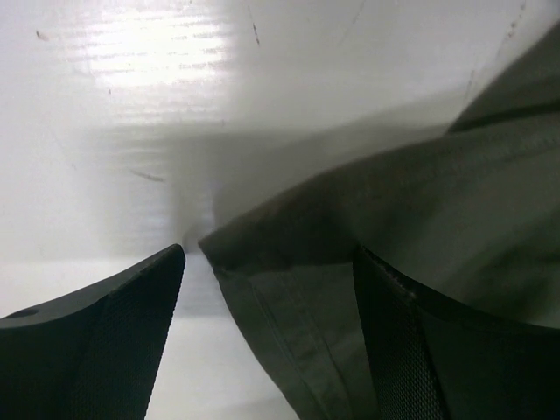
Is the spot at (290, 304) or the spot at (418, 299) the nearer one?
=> The spot at (418, 299).
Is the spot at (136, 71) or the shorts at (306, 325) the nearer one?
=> The spot at (136, 71).
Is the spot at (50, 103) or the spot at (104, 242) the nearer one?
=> The spot at (50, 103).
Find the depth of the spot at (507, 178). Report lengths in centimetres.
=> 13.8 cm.
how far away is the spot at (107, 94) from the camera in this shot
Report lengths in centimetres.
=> 12.6 cm.
